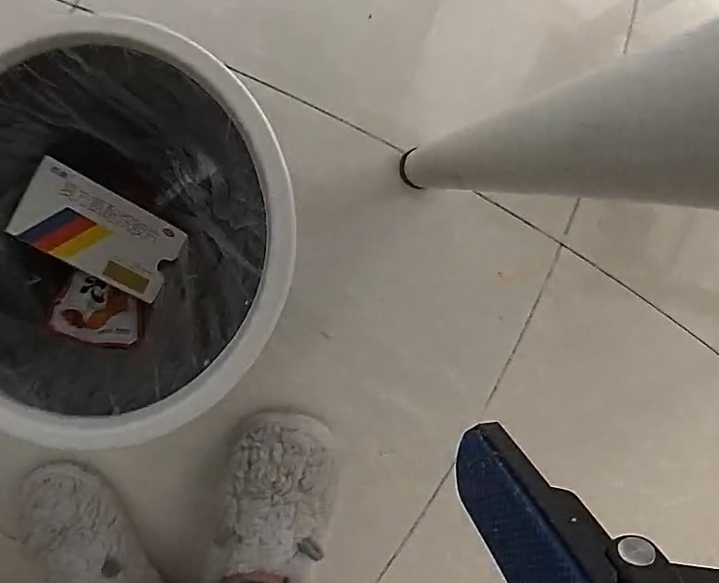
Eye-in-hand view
Q1. Point to any slippers, then give the depth in m.
A1. (274, 493), 0.53 m

Q2. Check whether the distance from the camera to the box is below 0.8 m.
A2. Yes.

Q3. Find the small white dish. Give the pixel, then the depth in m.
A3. The camera can't see the small white dish from here.

Q4. Distance of pixel (287, 481) relative to the wrapper near (96, 321)? Give it in m.
A4. 0.23 m.

Q5. is there a white desk leg here
A5. Yes.

Q6. How far off is pixel (459, 422) from pixel (570, 27)? Give it in m.
A6. 0.47 m.

